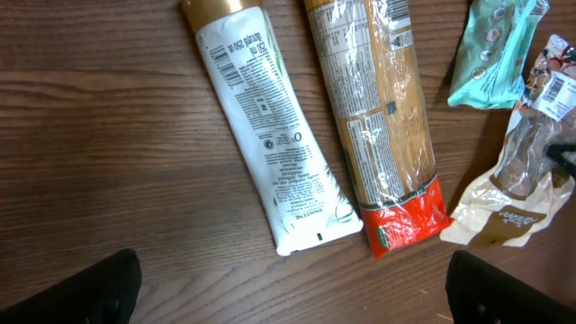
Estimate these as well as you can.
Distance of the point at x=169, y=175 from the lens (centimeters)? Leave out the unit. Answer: 21.9
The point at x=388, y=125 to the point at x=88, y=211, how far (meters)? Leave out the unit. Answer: 0.232
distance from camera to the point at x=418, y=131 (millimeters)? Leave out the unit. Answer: 247
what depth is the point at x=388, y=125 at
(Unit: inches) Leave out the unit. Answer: 9.1
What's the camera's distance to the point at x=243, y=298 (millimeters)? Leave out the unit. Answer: 260
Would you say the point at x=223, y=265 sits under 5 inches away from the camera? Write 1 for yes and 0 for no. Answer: 0
